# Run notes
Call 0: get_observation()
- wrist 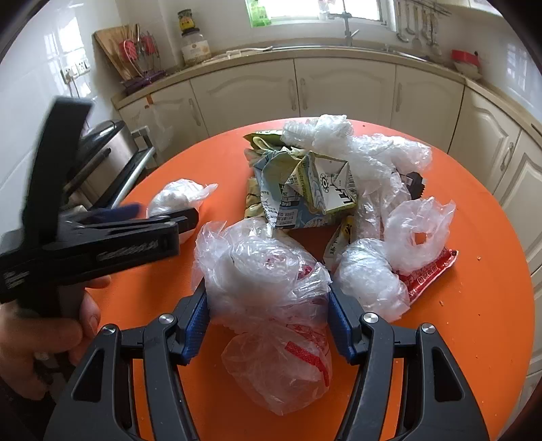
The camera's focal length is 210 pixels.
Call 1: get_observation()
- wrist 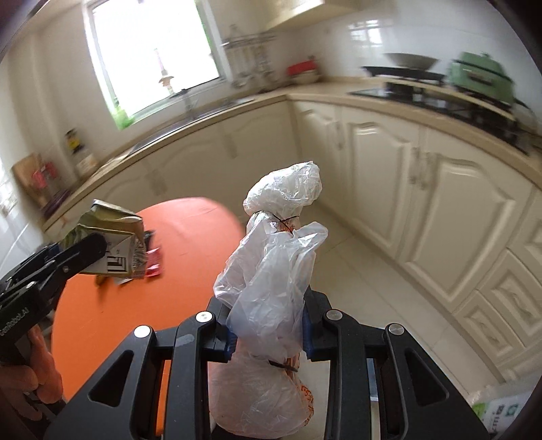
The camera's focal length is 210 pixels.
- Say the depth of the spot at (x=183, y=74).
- Roughly 1.264m from the viewpoint.
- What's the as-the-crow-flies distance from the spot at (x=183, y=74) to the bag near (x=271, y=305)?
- 1.823m or so.
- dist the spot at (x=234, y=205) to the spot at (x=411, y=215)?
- I get 1.007m.
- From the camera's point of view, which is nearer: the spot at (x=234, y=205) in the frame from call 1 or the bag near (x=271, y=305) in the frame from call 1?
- The bag near (x=271, y=305) in the frame from call 1, it seems.
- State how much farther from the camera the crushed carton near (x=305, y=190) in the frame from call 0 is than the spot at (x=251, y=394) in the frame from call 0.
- Just about 0.042m.
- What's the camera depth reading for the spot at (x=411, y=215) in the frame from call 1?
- Somewhere near 0.697m.
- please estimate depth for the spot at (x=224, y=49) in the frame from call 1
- Its depth is about 1.170m.
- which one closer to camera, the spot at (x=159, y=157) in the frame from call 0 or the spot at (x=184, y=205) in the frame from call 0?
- The spot at (x=184, y=205) in the frame from call 0 is in front.
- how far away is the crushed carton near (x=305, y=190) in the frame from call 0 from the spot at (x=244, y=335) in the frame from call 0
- About 0.094m.
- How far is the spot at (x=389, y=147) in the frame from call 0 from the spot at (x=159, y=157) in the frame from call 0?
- 0.943m
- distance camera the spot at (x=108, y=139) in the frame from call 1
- Roughly 1.158m from the viewpoint.
